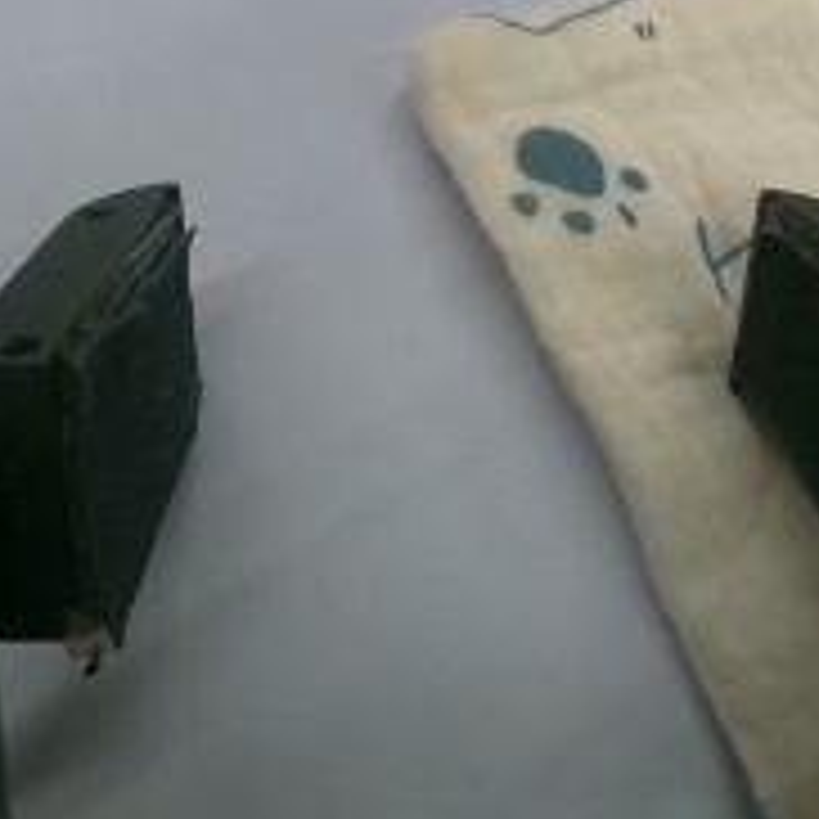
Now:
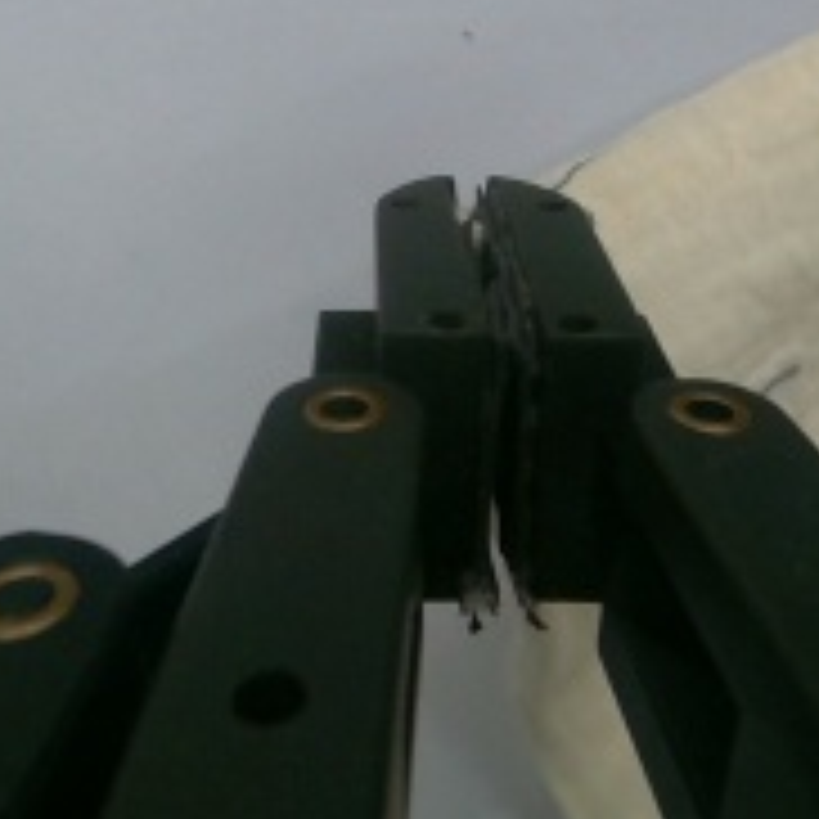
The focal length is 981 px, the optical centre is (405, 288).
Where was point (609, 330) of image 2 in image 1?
on the gripper
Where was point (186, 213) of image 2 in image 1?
out of view
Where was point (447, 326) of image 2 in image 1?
on the gripper
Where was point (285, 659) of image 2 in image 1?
on the gripper
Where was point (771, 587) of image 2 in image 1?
on the gripper
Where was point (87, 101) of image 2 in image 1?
out of view
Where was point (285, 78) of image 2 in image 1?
out of view
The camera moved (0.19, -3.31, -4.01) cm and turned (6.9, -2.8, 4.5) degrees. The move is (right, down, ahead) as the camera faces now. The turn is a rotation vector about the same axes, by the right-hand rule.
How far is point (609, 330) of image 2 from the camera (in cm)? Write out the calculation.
In image 1: it moves with the camera, so can't triangulate
Estimated depth ~ 8.4 cm
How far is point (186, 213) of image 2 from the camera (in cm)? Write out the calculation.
In image 1: out of view, so can't triangulate
Estimated depth ~ 19.7 cm
